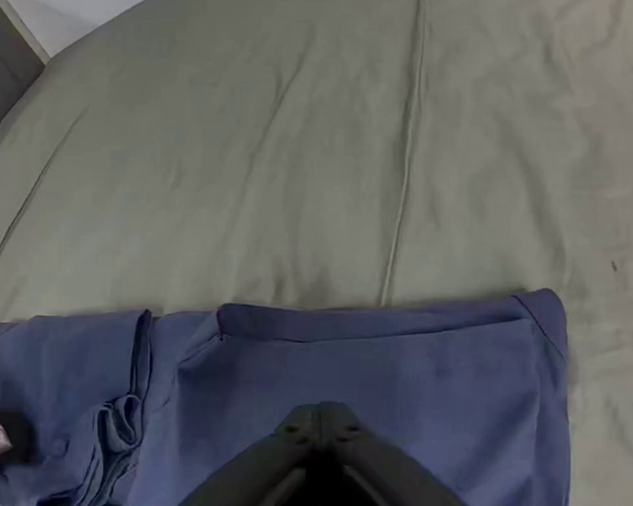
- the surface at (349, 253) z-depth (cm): 22
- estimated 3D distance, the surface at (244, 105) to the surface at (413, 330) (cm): 26
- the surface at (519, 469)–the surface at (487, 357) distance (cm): 6
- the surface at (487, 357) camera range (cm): 16
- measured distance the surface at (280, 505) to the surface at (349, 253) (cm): 16
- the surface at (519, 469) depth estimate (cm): 13
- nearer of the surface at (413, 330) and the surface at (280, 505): surface at (280, 505)
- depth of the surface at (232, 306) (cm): 21
